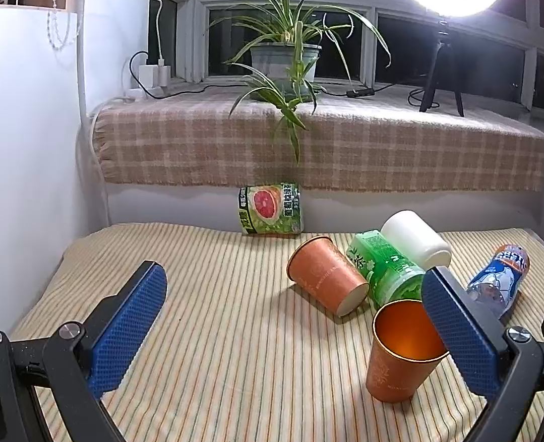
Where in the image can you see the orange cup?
[400,351]

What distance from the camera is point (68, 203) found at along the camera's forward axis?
1.551 ft

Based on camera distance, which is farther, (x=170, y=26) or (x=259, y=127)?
(x=170, y=26)

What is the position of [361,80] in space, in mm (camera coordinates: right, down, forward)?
(361, -562, 1126)

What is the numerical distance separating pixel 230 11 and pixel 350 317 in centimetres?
119.4

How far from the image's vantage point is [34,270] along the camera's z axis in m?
0.381

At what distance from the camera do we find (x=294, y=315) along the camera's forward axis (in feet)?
1.157

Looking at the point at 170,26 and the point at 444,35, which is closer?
the point at 444,35

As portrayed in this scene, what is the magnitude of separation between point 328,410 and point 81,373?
24.7 cm

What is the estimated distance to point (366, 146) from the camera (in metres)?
0.484

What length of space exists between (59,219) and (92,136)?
161mm

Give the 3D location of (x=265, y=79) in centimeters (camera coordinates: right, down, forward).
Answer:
(-1.0, -19.7, 40.3)

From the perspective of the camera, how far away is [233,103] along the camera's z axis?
53.0 centimetres

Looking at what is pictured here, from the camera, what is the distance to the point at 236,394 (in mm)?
259

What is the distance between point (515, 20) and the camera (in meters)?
0.901

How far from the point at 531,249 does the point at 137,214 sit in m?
0.756

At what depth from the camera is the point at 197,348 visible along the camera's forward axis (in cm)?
30.3

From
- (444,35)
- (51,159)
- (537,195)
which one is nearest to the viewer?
(51,159)
